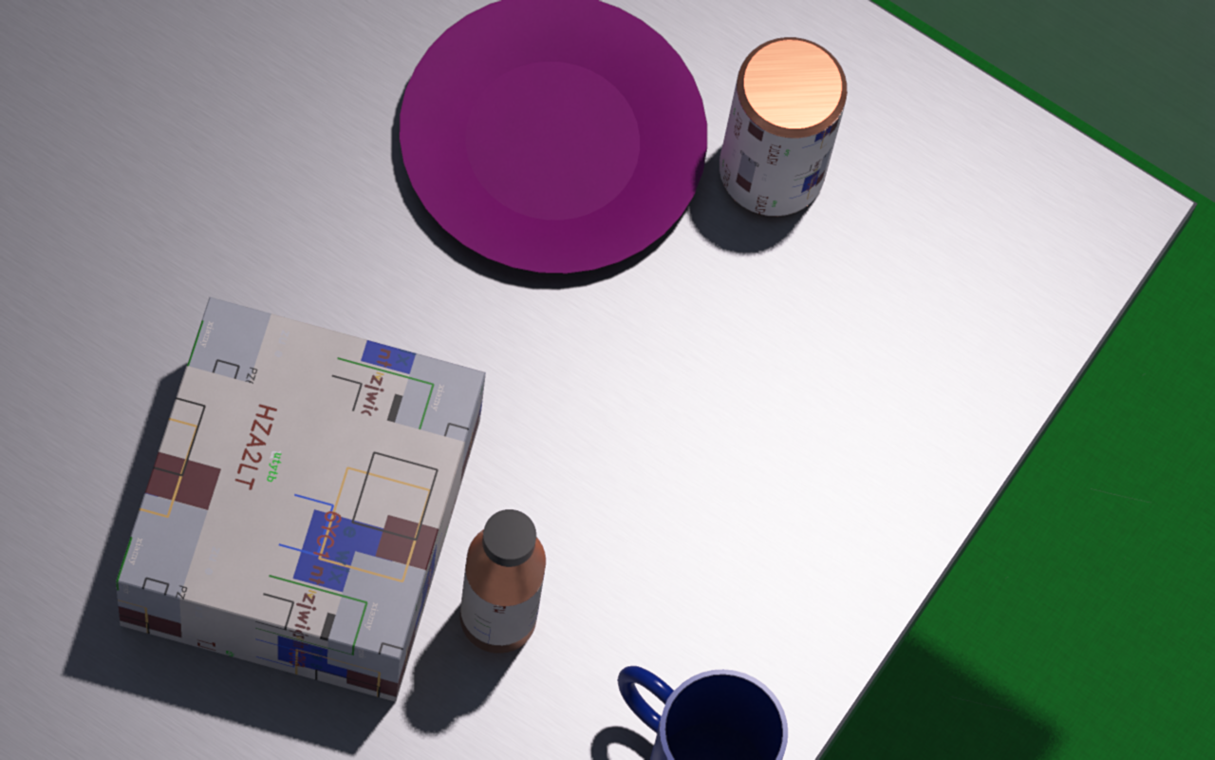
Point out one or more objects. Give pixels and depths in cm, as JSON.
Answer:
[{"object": "mug", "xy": [709, 715], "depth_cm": 261.6}, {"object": "box", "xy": [300, 499], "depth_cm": 258.4}]

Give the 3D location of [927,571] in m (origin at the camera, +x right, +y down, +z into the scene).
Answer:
(0.191, 0.114, 2.679)

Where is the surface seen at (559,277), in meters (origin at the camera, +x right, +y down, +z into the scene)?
(-0.029, -0.062, 2.734)

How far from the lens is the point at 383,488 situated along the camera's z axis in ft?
8.498

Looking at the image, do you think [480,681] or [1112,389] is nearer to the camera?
[480,681]

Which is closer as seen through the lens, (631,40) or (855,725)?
(631,40)

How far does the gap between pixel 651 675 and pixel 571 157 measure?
0.371 meters

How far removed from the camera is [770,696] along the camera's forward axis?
2.541 meters

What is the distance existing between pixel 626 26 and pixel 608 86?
0.040 m

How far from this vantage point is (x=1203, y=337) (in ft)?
11.526

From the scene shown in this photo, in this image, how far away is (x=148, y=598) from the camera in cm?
257.2

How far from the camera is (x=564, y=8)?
2785mm

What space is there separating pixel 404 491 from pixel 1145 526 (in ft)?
3.317

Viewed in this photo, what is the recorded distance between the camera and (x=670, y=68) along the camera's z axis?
2775 mm

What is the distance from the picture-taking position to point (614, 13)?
9.137 feet

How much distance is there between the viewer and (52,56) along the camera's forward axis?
9.075 ft

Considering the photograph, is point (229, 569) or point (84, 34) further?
point (84, 34)

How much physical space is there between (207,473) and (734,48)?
0.457m
